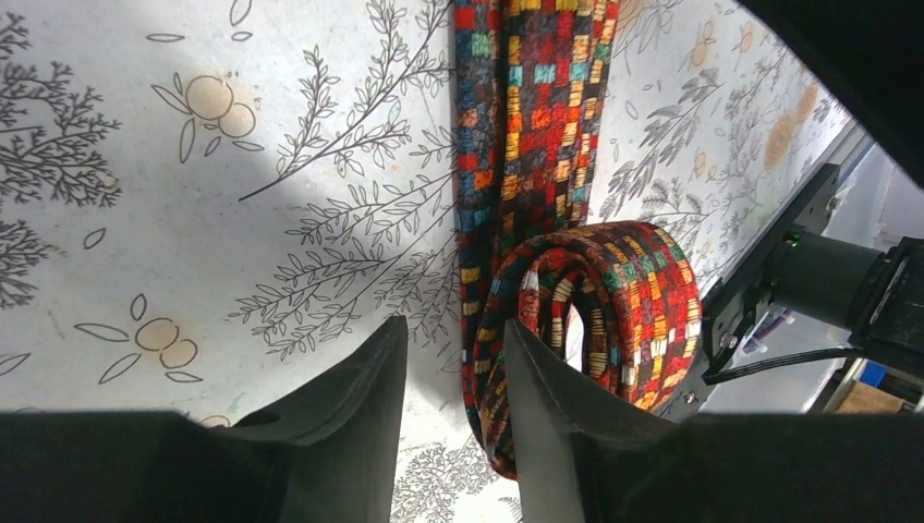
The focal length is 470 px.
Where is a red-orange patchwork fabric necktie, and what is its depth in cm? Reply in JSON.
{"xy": [544, 264], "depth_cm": 16.5}
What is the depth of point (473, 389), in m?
0.186
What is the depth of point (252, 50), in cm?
11.1
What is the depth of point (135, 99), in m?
0.100
